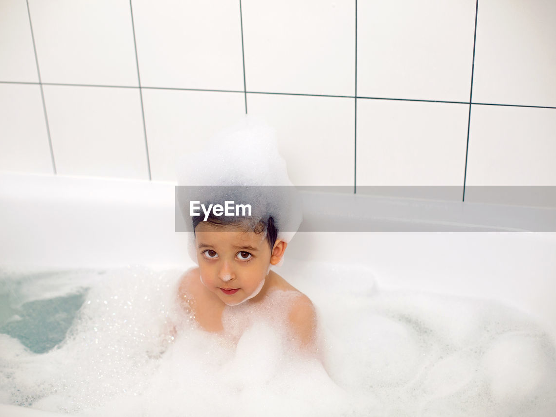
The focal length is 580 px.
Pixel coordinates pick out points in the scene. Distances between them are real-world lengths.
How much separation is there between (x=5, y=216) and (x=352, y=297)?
0.98m

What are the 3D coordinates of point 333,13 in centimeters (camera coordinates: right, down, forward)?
(12, -43, 128)

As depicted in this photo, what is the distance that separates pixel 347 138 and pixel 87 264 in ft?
2.60

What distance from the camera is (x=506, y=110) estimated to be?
126 centimetres

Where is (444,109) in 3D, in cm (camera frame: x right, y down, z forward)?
(37, -22, 130)

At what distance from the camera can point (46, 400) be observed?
114cm

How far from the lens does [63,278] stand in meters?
1.57

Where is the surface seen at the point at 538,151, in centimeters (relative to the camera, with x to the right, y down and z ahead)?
(57, -12, 128)

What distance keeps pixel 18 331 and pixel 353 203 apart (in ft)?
2.82

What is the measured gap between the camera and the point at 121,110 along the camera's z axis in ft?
4.98

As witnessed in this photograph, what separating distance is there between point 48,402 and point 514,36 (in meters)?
1.19

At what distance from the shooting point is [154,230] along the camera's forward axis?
1.54 meters

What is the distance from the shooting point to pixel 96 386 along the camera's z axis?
1176mm

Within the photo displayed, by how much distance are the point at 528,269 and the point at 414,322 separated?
277 millimetres

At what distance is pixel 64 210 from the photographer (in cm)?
158

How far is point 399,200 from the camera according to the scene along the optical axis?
1.42 meters

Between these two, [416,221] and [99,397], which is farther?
[416,221]

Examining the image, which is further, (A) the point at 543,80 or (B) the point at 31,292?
(B) the point at 31,292

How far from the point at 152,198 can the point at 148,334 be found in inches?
14.7

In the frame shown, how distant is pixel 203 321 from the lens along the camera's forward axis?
1287 millimetres

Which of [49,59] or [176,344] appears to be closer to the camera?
[176,344]
